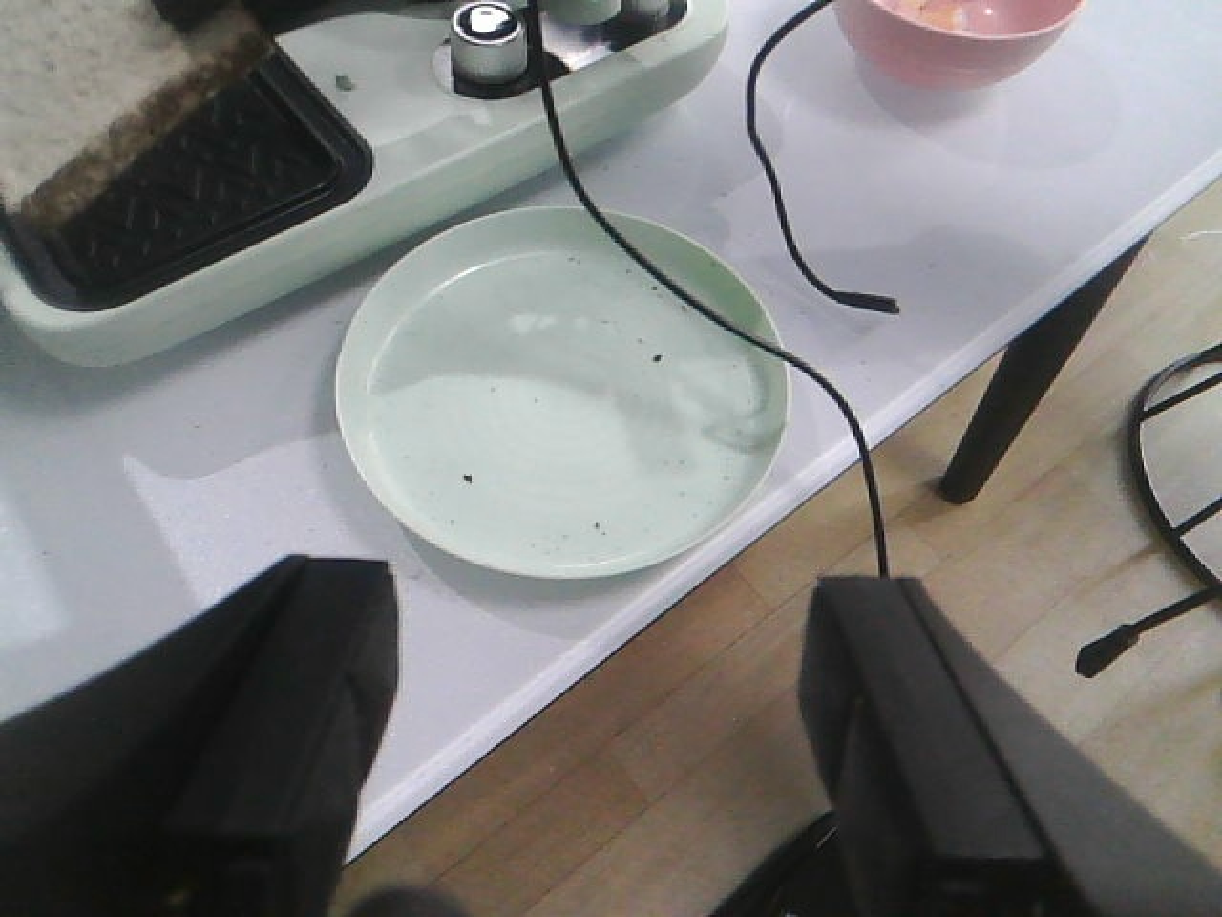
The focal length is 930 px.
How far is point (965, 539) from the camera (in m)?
1.272
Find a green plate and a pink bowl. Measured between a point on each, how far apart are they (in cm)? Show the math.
Green plate: pixel (545, 415), depth ≈ 39.5 cm
Pink bowl: pixel (1003, 48), depth ≈ 46.8 cm
Offset in the image plane ≈ 28.7 cm
Depth offset = 46.8 − 39.5 = 7.3 cm
Total distance = √(offset in the image plane² + depth offset²) = √(28.7² + 7.3²) = 29.6 cm
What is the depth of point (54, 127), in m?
0.312
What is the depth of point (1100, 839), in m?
0.071
